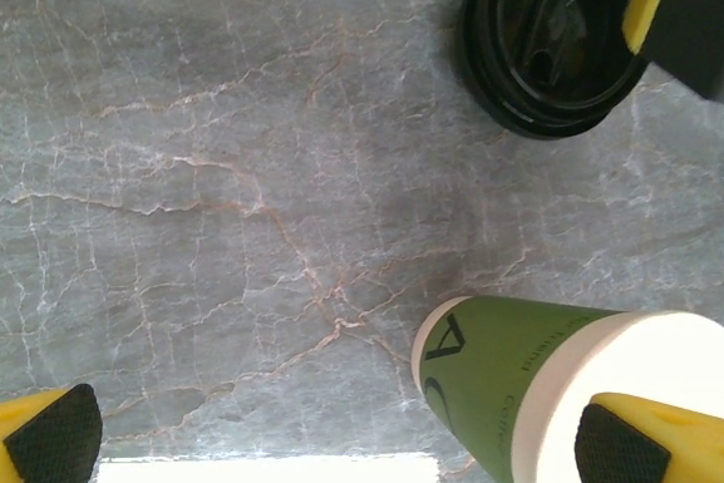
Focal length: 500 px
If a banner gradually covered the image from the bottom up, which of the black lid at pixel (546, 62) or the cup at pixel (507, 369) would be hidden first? The cup.
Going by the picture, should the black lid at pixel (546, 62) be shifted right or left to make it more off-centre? Right.
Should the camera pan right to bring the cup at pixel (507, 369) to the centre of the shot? Yes.
